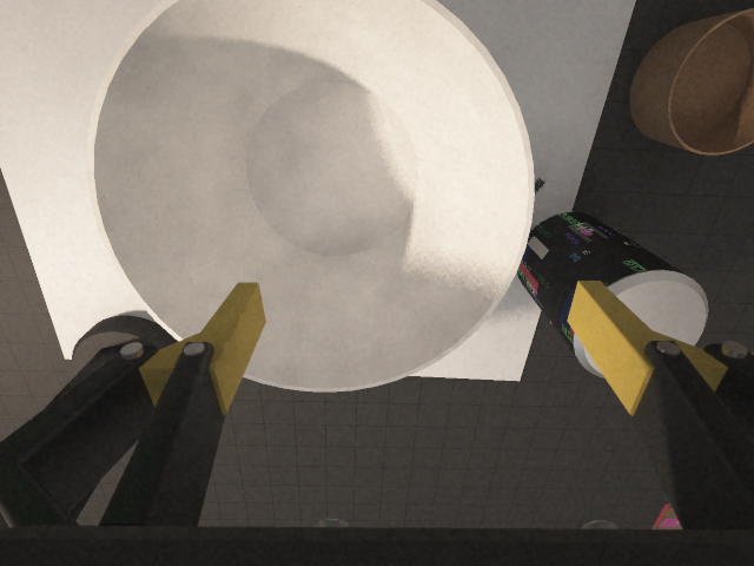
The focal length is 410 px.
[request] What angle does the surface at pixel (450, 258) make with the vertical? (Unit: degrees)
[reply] 22
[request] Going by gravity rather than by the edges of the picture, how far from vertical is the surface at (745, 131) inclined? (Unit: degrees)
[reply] 2
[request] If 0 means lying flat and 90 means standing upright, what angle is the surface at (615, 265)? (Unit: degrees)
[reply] 90
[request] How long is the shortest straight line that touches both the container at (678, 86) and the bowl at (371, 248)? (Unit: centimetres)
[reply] 11.7
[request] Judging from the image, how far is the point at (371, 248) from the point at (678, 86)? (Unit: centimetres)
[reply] 23.0
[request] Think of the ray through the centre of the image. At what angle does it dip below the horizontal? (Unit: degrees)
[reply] 63
